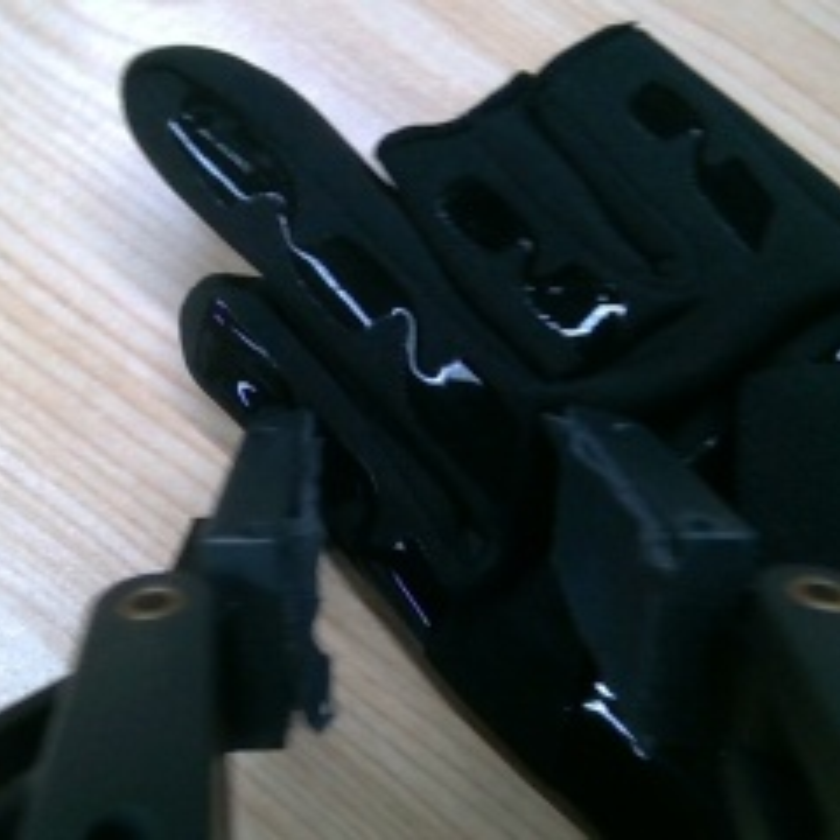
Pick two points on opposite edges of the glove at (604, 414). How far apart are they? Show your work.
True size ≈ 8.3 cm
Endpoints: (423, 648), (800, 161)
Size in pixels = sqrt((800 - 423)^2 + (648 - 161)^2) = 616 px
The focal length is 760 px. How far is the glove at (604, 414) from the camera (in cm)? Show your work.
Depth = focal length * true size / size in pixels = 760 * 8.3 / 616 = 10.2 cm
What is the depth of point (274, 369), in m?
0.100
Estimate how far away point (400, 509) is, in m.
0.099
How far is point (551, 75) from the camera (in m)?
0.123
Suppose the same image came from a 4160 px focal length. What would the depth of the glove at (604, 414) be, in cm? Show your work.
Depth = focal length * true size / size in pixels = 4160 * 8.3 / 616 = 56.1 cm
